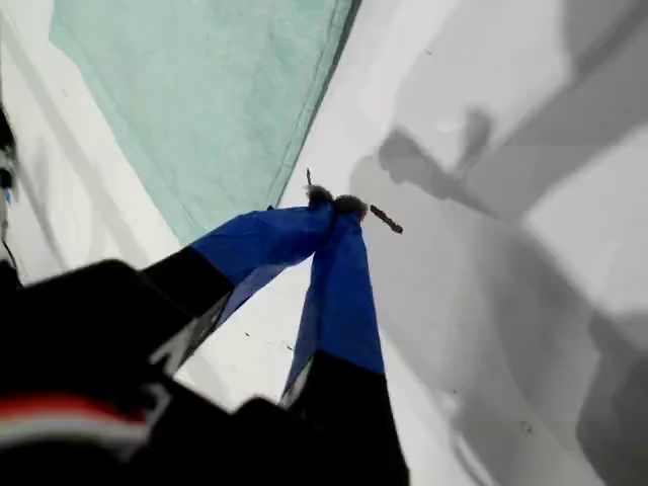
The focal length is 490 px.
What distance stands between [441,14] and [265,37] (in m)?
0.082

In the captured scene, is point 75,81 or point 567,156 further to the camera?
point 75,81

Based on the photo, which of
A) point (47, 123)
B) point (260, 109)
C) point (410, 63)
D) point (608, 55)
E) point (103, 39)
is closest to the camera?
point (608, 55)

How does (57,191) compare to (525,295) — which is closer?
(525,295)

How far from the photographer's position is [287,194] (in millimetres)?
224

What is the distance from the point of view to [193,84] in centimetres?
25.6

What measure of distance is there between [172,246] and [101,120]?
0.393 ft

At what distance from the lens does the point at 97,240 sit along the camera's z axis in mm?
427

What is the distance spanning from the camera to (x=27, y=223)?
1.997ft

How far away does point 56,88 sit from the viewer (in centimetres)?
42.5

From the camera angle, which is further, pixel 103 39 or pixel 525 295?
pixel 103 39

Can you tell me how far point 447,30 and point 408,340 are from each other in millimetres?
109

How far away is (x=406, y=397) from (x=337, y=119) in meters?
0.113

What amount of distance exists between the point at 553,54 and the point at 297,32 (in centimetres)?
9.9

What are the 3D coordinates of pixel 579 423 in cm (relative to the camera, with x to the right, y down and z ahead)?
(7.6, 5.3, 14.8)

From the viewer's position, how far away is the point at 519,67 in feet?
0.458

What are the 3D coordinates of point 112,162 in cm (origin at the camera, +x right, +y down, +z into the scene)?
(-15.2, -5.9, 36.5)

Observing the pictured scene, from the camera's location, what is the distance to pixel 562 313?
0.476ft

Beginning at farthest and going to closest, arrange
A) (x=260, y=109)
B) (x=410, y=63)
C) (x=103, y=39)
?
1. (x=103, y=39)
2. (x=260, y=109)
3. (x=410, y=63)

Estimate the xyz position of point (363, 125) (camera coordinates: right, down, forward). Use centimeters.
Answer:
(1.6, -4.4, 18.4)

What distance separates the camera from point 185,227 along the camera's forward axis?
299 mm

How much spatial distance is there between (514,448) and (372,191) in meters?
0.101

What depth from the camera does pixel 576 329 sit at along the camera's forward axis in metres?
0.143
